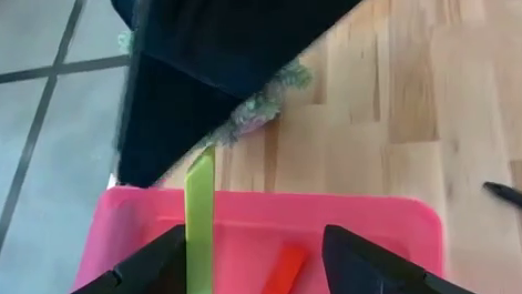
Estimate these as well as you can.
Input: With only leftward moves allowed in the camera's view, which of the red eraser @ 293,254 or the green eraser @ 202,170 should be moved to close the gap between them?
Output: the red eraser
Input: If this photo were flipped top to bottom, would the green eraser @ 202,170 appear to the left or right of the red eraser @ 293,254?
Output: left
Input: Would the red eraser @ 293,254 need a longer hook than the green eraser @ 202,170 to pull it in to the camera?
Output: yes
